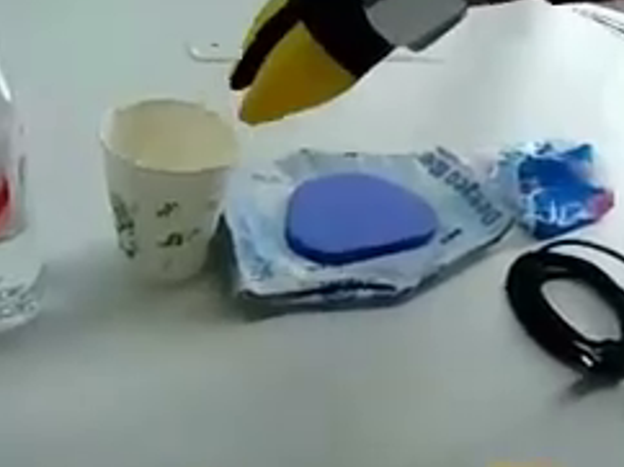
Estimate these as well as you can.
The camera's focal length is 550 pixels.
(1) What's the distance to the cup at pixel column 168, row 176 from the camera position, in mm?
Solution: Estimated at 234 millimetres.
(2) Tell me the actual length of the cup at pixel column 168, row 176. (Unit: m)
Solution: About 0.098 metres.
